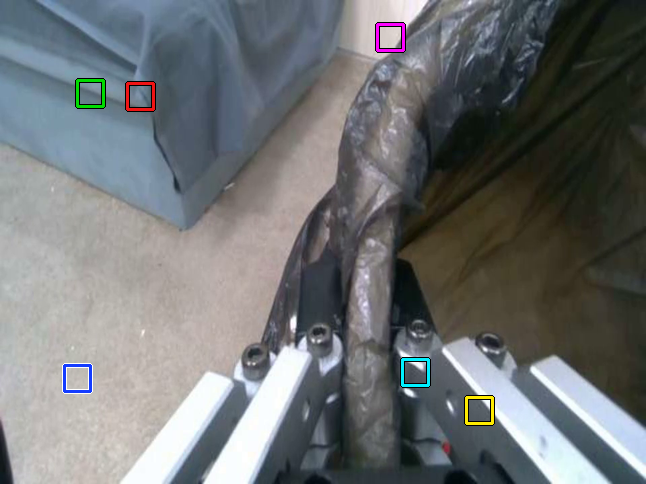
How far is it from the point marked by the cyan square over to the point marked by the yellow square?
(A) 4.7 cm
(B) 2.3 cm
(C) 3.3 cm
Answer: B
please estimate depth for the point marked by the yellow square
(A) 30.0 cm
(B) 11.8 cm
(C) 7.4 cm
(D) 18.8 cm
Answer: C
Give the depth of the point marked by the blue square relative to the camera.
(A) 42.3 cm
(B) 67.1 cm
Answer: A
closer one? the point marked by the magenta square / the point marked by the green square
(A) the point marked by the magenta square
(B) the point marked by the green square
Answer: B
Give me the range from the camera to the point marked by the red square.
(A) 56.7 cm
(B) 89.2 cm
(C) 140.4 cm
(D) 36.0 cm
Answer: D
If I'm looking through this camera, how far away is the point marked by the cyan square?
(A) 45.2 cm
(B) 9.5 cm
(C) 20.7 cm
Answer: B
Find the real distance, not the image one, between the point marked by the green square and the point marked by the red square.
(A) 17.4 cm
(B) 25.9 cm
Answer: A
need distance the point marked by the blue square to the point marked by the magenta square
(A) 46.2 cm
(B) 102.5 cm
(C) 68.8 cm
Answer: B
